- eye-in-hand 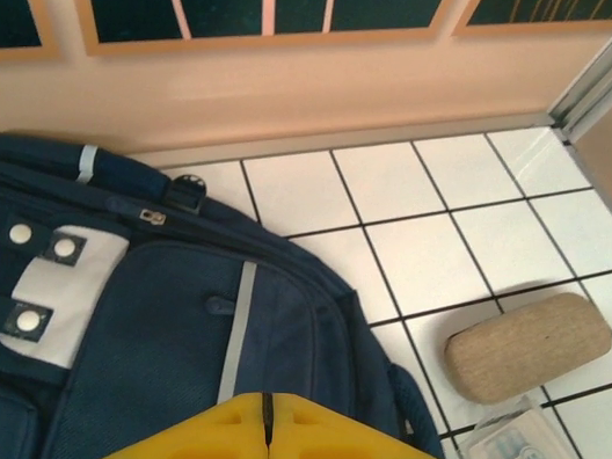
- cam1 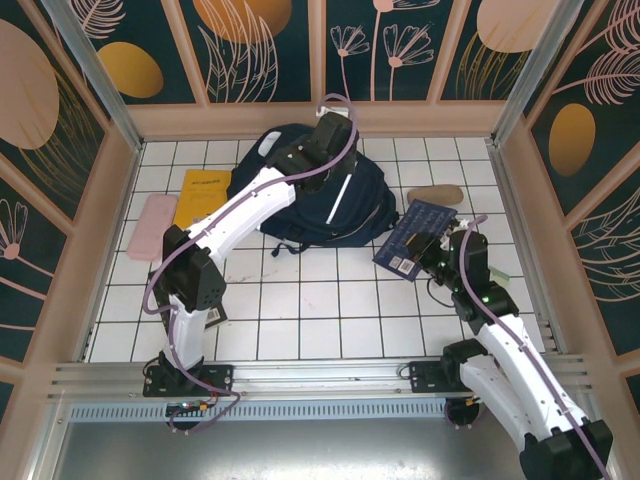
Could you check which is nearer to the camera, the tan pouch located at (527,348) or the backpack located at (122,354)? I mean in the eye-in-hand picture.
backpack
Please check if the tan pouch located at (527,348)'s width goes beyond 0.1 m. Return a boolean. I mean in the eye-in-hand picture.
False
